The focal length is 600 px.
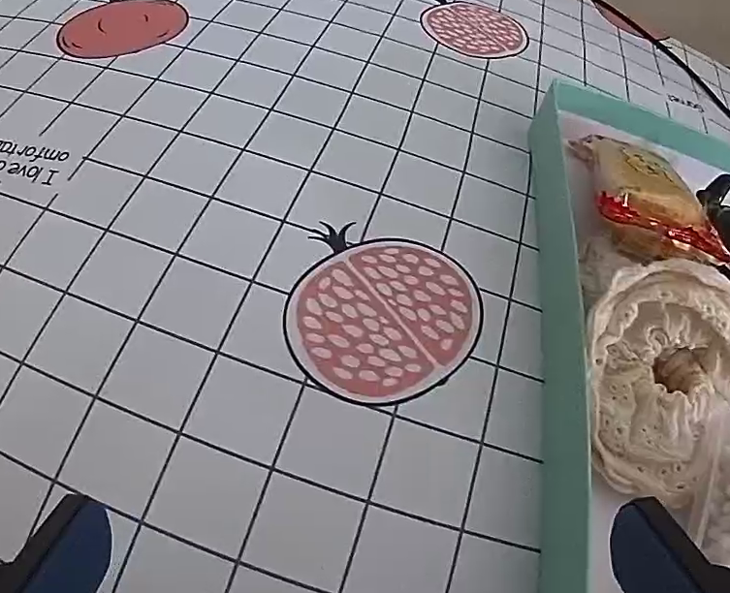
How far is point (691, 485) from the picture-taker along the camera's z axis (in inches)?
6.27

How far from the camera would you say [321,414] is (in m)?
0.178

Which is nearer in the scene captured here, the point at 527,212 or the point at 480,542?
the point at 480,542

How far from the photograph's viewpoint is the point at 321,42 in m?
0.291

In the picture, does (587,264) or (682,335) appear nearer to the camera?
(682,335)

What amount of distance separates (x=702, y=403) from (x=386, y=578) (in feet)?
0.363

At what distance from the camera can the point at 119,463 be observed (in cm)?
15.8

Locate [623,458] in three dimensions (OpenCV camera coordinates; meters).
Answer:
(0.081, 0.050, 0.169)

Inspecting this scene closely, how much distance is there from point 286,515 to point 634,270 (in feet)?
0.413

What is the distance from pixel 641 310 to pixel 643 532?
98 millimetres

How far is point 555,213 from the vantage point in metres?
0.217

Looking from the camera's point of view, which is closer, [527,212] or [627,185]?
[627,185]

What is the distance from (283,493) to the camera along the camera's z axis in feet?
0.533

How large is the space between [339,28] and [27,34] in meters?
0.173

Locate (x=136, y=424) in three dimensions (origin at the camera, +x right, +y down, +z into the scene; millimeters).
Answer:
(-68, 38, 165)

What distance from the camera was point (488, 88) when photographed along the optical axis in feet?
0.955

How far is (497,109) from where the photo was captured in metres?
0.283

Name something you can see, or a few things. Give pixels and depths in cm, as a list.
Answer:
- tablecloth [167, 267]: 19.8 cm
